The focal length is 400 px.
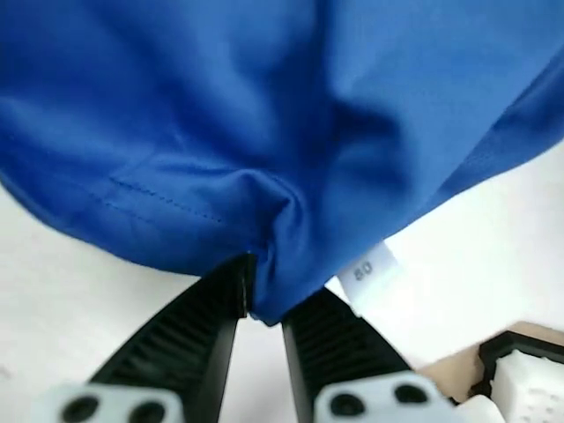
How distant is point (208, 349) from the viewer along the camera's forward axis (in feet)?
0.296

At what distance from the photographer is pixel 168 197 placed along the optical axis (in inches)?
4.84

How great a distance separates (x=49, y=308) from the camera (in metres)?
0.148

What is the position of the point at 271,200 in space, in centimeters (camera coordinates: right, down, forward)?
(-0.3, -0.3, 12.3)

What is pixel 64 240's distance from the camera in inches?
5.30

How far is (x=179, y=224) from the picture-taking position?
126mm

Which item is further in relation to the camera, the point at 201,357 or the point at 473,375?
the point at 473,375

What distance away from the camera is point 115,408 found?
0.070 metres

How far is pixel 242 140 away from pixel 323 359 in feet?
0.211

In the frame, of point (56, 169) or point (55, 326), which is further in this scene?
point (55, 326)

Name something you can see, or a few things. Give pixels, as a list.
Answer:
- small white tag (366, 268)

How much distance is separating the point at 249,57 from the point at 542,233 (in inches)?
4.72

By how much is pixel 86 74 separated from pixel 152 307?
0.085m

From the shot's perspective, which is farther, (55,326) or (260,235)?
(55,326)

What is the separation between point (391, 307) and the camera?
0.157 metres

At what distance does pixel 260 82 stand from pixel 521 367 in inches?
6.17

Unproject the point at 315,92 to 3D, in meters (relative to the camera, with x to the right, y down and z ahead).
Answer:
(0.009, -0.033, 0.111)

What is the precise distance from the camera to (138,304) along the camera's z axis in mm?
149
